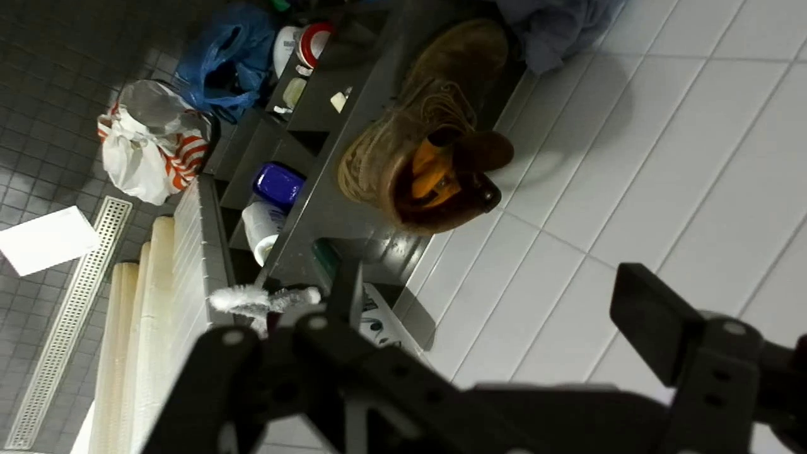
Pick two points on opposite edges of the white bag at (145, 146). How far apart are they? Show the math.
Physical size ≈ 28.6 cm
Opposite edges: (115, 185), (183, 101)
Apparent size = √((183 − 115)² + (185 − 101)²) = 108 px
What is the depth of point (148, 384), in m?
0.713
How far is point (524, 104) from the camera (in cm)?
64.0
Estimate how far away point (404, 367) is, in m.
0.091
